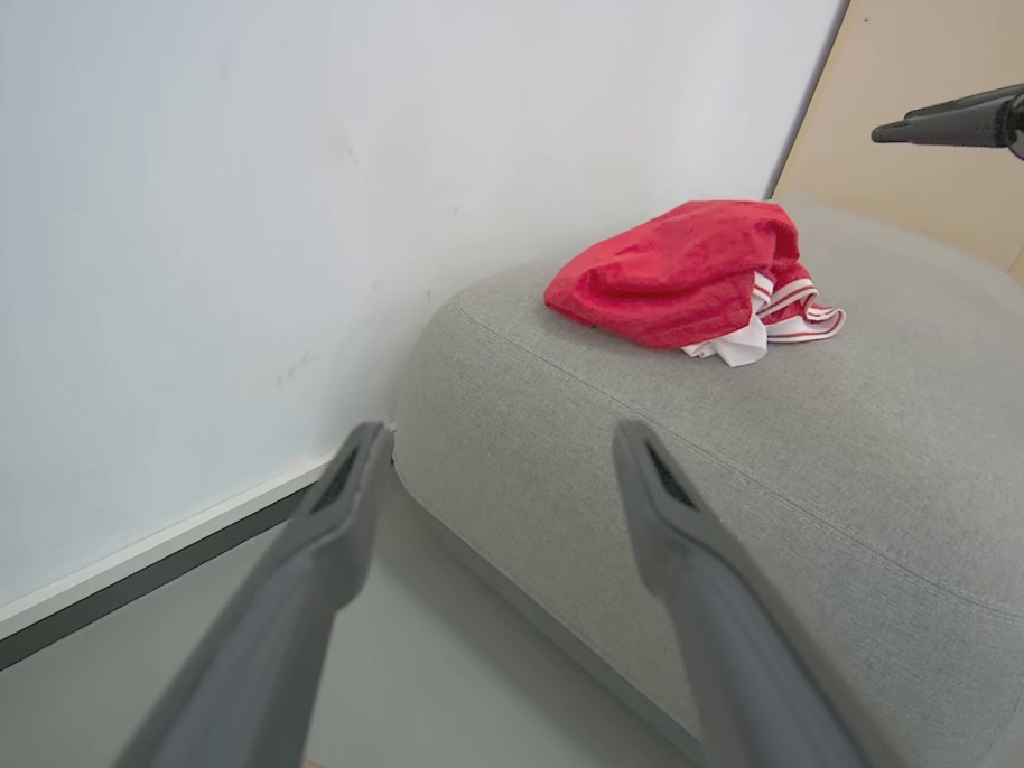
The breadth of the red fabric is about 18.2 centimeters.
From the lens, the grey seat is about 39.0 centimeters away.
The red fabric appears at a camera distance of 43.9 centimeters.
